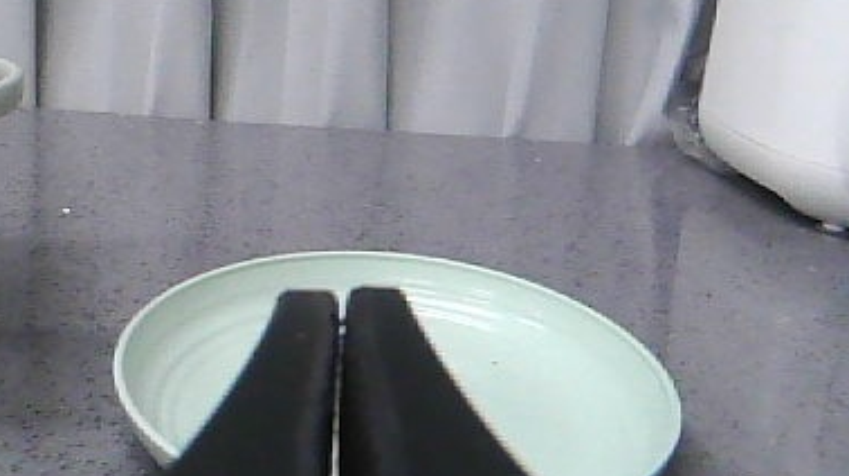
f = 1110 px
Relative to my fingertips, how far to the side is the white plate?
right by 0.088 m
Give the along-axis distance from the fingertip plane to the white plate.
roughly 0.237 m
